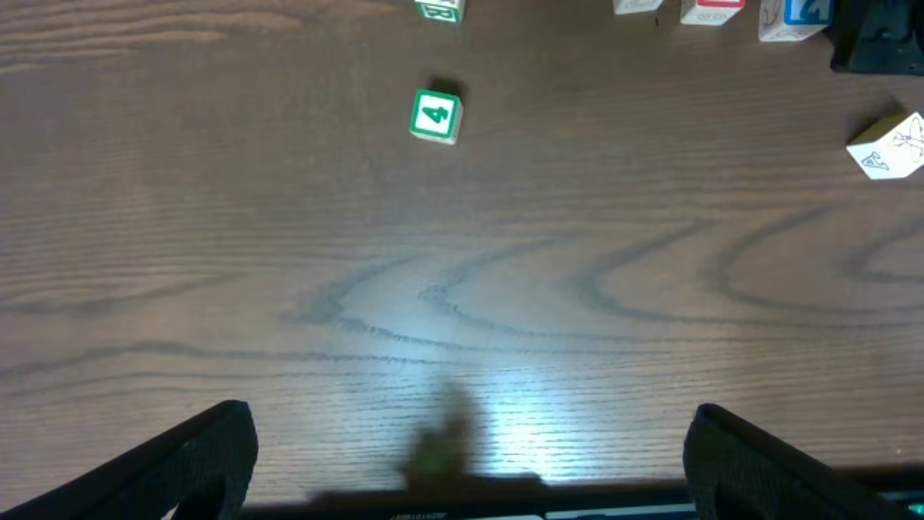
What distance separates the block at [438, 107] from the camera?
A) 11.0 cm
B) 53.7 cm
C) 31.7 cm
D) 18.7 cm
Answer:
C) 31.7 cm
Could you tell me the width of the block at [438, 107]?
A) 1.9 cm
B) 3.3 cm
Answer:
B) 3.3 cm
